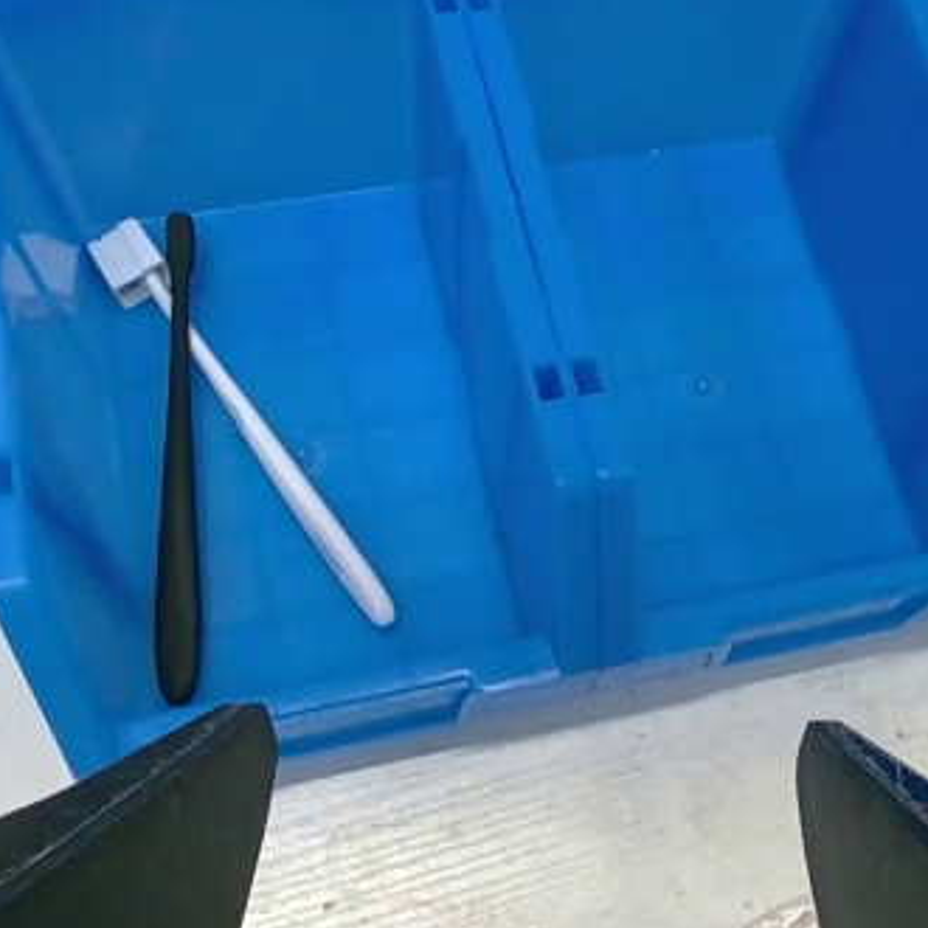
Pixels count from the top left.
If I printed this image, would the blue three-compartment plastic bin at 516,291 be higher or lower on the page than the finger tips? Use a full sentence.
In the image, the blue three-compartment plastic bin at 516,291 appears higher than the finger tips.
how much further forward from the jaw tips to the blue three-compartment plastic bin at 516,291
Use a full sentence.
The blue three-compartment plastic bin at 516,291 lies ahead of the gripper tips, along the gripper axis, by 17.6 cm.
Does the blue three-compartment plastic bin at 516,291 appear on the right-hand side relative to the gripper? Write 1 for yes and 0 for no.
0
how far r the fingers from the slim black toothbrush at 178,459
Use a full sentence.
Distance from the claw tips to the slim black toothbrush at 178,459 is estimated at 27.9 cm.
